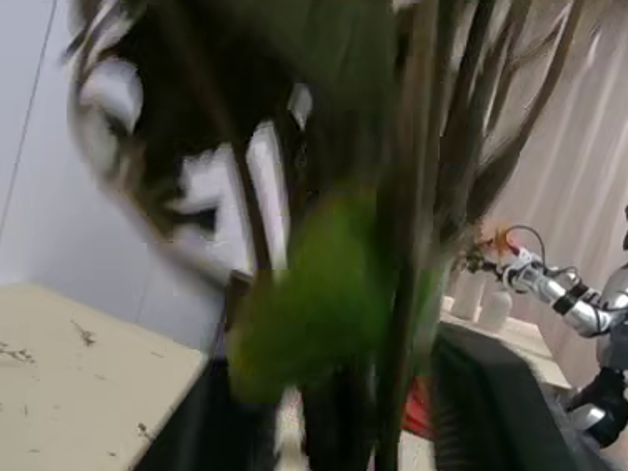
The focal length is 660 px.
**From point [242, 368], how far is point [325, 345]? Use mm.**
10 millimetres

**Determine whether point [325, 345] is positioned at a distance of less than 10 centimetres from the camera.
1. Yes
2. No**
1

